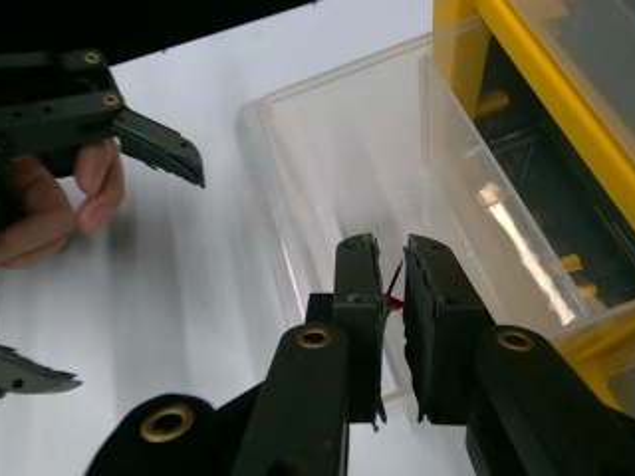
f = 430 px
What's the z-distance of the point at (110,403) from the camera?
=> Roughly 23.3 cm
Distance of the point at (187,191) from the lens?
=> Roughly 28.5 cm
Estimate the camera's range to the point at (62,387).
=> Roughly 16.0 cm
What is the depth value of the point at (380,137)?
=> Roughly 20.2 cm
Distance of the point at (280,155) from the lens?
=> Roughly 17.2 cm
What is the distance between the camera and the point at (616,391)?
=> Roughly 16.1 cm
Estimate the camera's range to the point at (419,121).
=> Roughly 20.0 cm
